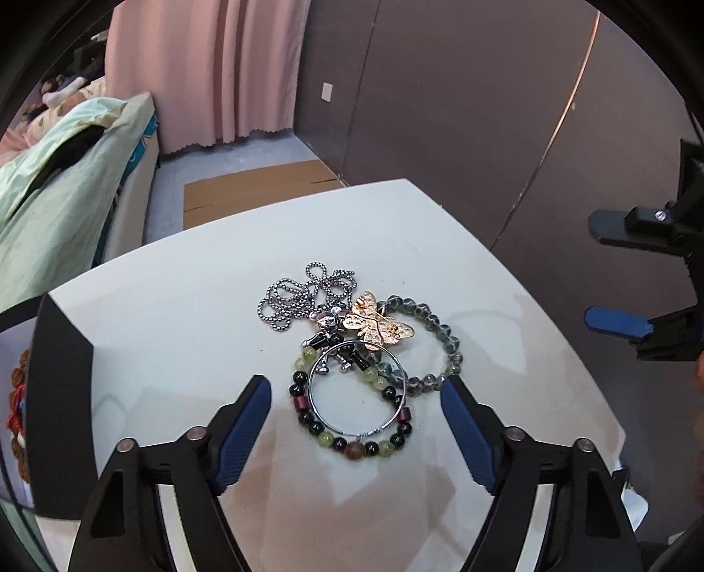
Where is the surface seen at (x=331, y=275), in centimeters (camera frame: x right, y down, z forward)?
(-1.5, -2.1, 18.4)

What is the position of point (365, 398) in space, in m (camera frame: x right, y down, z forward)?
(0.006, 0.049, 0.139)

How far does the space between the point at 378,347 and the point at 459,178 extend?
2.023ft

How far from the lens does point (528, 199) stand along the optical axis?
1.468 ft

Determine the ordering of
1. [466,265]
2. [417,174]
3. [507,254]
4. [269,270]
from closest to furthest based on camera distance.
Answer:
1. [269,270]
2. [466,265]
3. [507,254]
4. [417,174]

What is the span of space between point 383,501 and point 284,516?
0.048 meters

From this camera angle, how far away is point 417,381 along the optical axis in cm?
14.3

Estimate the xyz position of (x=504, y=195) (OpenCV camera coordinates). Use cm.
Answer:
(33.1, -24.5, 49.6)

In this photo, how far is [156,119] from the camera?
81.5cm

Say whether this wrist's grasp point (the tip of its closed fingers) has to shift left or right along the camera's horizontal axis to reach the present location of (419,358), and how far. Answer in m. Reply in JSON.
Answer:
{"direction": "right", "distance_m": 0.040}

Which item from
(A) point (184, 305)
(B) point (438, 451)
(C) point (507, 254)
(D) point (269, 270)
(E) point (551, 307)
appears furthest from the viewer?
(C) point (507, 254)

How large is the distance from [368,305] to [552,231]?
0.491 m

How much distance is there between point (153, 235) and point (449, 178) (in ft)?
3.230

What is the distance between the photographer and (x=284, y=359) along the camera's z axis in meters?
0.144

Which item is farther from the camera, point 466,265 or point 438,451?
point 466,265

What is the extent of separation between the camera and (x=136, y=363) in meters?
0.121

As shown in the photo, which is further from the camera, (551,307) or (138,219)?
(138,219)

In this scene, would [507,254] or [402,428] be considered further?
[507,254]

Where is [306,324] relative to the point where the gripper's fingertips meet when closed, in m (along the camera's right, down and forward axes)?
(-0.028, -0.024, 0.029)

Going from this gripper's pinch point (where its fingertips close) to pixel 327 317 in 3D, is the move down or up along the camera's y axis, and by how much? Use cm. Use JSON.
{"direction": "up", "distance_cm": 2.8}

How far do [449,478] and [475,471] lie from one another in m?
0.062

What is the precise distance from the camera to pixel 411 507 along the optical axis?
10.6cm

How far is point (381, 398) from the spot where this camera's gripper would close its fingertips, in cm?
2.3

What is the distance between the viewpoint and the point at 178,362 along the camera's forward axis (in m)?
0.129

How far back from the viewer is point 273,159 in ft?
3.829

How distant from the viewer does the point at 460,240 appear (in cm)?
22.9

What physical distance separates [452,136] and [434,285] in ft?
1.888
